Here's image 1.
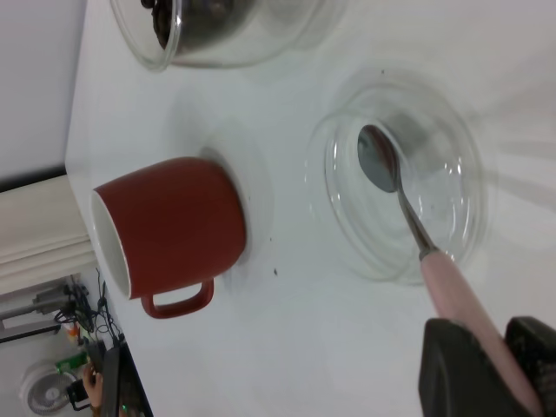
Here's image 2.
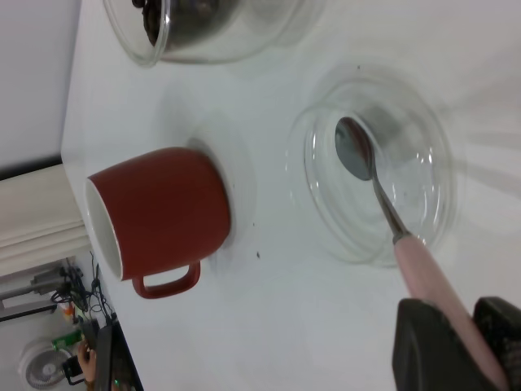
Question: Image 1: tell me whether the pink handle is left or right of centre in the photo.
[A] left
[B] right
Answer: B

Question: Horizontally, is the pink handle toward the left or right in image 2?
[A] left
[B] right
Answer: B

